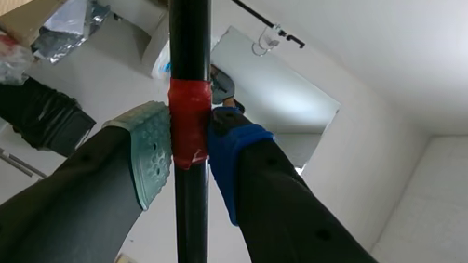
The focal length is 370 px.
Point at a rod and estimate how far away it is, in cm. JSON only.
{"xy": [189, 6], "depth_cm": 10.5}
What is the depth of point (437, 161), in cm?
233.0
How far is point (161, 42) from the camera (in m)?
1.935
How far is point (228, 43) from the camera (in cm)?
236.1
